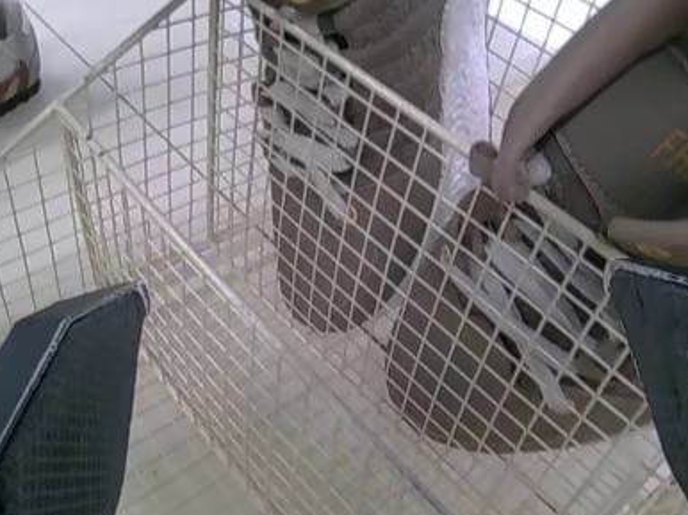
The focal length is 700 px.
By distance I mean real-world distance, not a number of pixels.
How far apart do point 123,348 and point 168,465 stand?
247 millimetres

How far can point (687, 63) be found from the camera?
0.152 meters

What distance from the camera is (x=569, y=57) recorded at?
0.155m

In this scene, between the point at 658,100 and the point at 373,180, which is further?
the point at 373,180

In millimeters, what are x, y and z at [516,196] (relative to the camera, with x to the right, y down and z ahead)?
(42, -15, 169)

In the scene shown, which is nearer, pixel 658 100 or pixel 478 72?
pixel 658 100

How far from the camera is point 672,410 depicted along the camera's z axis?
86mm

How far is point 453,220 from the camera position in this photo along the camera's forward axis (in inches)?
9.06

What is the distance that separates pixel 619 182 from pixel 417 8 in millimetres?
99

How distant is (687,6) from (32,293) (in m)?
0.341

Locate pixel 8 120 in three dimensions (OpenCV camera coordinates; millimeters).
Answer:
(-234, -96, 478)

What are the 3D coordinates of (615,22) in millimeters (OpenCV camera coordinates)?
(58, -51, 150)

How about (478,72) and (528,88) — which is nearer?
(528,88)

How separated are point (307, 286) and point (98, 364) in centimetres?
25.4

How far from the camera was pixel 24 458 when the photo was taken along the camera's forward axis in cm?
6.3

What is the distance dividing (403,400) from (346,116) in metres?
0.136

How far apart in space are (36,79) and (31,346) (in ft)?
1.569

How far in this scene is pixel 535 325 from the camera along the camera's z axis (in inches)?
8.31

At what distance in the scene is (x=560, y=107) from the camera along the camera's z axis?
0.514ft

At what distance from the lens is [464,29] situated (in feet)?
0.736

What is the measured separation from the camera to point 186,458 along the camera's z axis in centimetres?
32.3
